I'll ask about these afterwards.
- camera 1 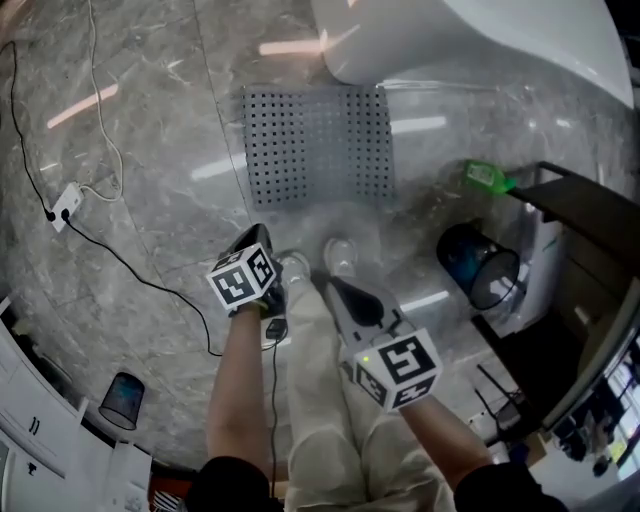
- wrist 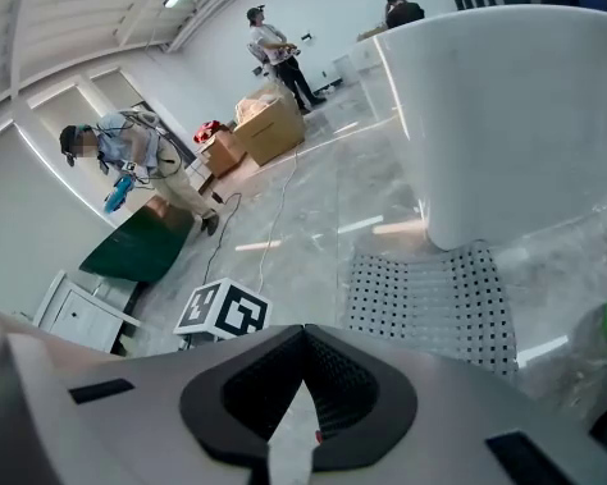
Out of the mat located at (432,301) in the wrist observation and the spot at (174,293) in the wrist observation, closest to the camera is the mat located at (432,301) in the wrist observation.
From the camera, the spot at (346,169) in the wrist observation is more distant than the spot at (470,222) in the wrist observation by 67.8 cm.
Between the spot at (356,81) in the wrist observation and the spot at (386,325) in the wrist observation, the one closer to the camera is the spot at (386,325) in the wrist observation.
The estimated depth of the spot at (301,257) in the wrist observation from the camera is 83.5 cm.
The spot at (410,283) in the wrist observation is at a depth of 52.5 cm.
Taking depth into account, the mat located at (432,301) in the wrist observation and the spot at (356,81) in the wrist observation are 343.9 cm apart.
